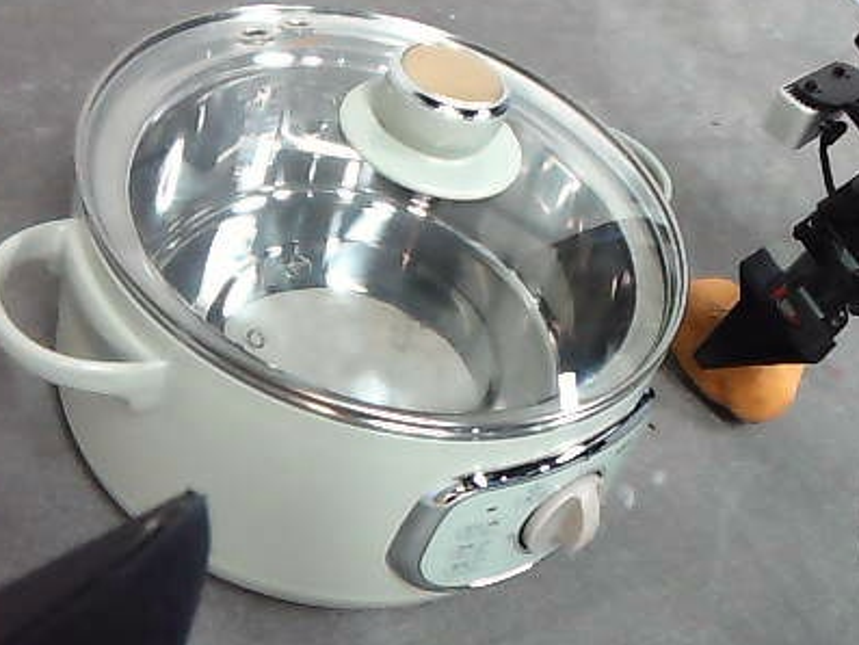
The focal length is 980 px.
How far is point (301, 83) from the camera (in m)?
0.433
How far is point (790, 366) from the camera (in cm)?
54.3
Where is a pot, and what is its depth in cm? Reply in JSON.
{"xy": [265, 470], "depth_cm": 32.7}
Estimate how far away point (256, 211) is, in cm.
45.1
